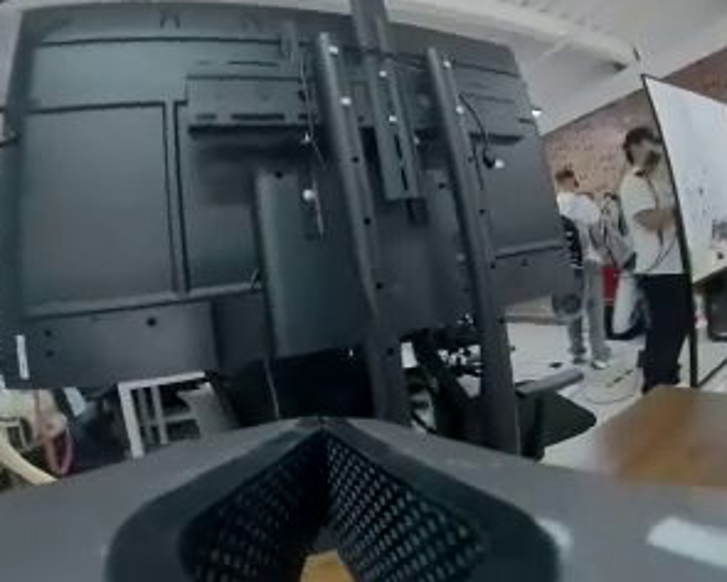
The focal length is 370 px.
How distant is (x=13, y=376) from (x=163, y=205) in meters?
0.342

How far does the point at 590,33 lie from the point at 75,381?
4.134 meters

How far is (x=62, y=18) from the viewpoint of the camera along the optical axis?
442 mm

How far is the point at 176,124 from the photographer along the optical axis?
20.35 inches

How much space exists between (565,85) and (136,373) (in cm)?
464.7

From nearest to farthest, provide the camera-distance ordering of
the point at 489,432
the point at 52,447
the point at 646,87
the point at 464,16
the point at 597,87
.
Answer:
the point at 489,432, the point at 52,447, the point at 646,87, the point at 464,16, the point at 597,87

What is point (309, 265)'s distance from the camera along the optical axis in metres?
0.570

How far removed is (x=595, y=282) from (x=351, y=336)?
10.053ft

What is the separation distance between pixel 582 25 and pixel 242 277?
374.9cm

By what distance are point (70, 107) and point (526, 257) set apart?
0.909 metres

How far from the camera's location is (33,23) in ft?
1.371

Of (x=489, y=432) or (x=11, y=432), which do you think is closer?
(x=489, y=432)

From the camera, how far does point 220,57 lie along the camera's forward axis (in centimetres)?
54.6

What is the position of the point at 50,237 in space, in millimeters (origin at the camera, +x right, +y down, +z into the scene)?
(-461, -68, 440)

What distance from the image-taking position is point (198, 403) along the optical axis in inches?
38.51

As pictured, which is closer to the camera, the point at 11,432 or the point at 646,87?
the point at 11,432

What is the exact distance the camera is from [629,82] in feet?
10.385

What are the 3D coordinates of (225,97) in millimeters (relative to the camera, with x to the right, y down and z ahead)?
(-198, -279, 471)

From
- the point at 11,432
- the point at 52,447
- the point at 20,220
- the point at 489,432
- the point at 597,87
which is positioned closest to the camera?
the point at 20,220

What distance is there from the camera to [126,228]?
48.8cm

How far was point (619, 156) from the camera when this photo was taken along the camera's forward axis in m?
3.532

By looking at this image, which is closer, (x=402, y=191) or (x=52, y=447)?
(x=402, y=191)

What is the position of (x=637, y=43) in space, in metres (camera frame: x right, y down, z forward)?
(2.857, -2.413, 2.862)
